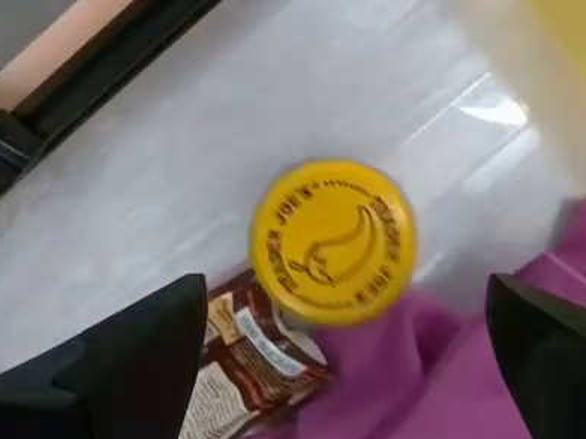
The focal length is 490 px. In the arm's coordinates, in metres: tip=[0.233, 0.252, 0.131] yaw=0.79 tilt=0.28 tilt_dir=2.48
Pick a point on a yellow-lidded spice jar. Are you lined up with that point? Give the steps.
Yellow-lidded spice jar: pixel (334, 240)
Where the gripper would land: (338, 235)
Gap right in the image: about -0.002 m
Gap up in the image: about -0.002 m
Image right, in the arm's axes = (cos(yaw), sin(yaw)) = (cos(0.79), sin(0.79)) = (0.704, 0.710)
Image up, in the arm's axes = (-sin(yaw), cos(yaw)) = (-0.710, 0.704)
Move = gap right * image right + gap up * image up = -0.002 * (0.704, 0.710) + (-0.002) * (-0.710, 0.704) = (0.000, -0.003) m
New position = tip + move = (0.233, 0.252) + (0.000, -0.003) = (0.233, 0.249) m
Length of the move = sqrt(0.000^2 + (-0.003)^2) = 0.003 m
Lined up (within 0.02 m)? 0.003 < 0.02, so yes
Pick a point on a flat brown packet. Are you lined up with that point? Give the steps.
Flat brown packet: pixel (252, 375)
Where the gripper would land: (338, 235)
Gap right in the image: about -0.042 m
Gap up in the image: about -0.068 m
Image right, in the arm's axes = (cos(yaw), sin(yaw)) = (cos(0.79), sin(0.79)) = (0.704, 0.710)
Image up, in the arm's axes = (-sin(yaw), cos(yaw)) = (-0.710, 0.704)
Move = gap right * image right + gap up * image up = -0.042 * (0.704, 0.710) + (-0.068) * (-0.710, 0.704) = (0.019, -0.078) m
New position = tip + move = (0.233, 0.252) + (0.019, -0.078) = (0.252, 0.174) m
Length of the move = sqrt(0.019^2 + (-0.078)^2) = 0.080 m
Lined up (within 0.02 m)? 0.080 >= 0.02, so no
